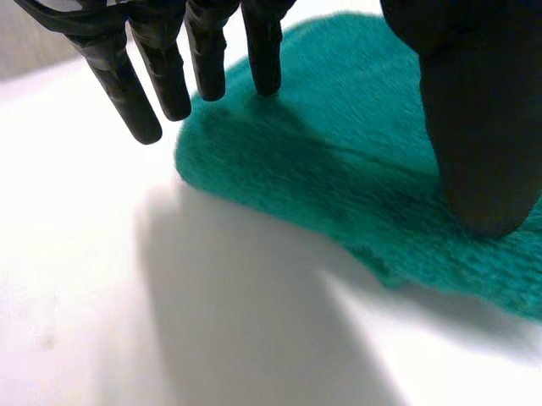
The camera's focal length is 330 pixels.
**Please report the distance between the lens and point 69,75. Answer in millimetres. Number only.**
503

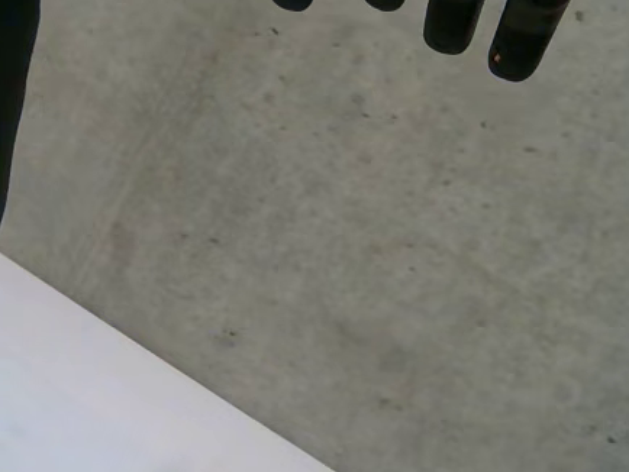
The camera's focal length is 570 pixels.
**Please report the distance between the lens and point 547,352. Answer in millimetres. Number only.**
672

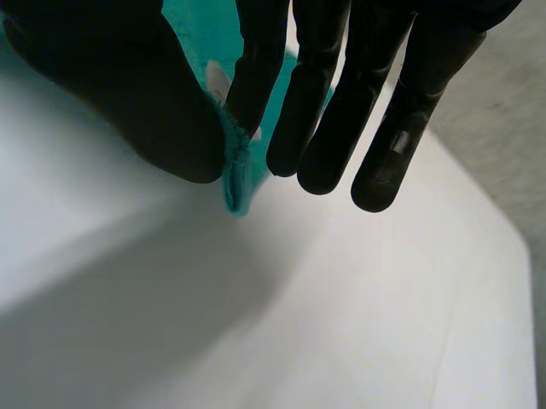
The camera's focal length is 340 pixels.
**Please report the distance between the lens and point 492,291. Answer in millimetres. Number only.**
423

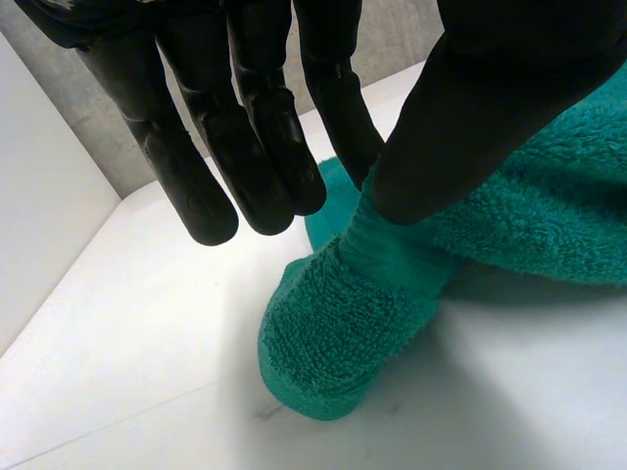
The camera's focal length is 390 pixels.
**Please report the distance between the lens and point 383,405. Answer in millimetres. Number only.**
150

